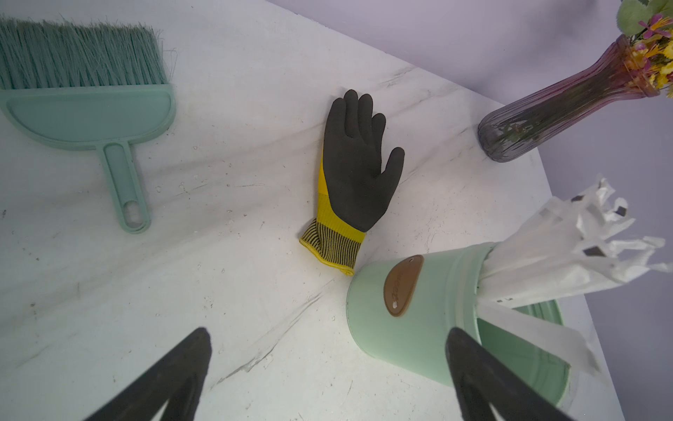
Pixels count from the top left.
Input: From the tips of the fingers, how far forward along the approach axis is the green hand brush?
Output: The approach depth from the fingertips to the green hand brush is about 168 mm.
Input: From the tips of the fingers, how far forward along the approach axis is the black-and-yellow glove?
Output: The approach depth from the fingertips to the black-and-yellow glove is about 215 mm.
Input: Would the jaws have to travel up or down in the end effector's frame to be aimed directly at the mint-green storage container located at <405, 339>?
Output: In the gripper's frame, pointing straight at the mint-green storage container located at <405, 339> requires the gripper to move down.
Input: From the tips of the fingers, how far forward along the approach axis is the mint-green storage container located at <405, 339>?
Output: The approach depth from the fingertips to the mint-green storage container located at <405, 339> is about 64 mm.
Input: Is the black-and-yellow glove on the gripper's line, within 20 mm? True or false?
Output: false
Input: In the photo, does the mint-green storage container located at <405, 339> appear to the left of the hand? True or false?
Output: false
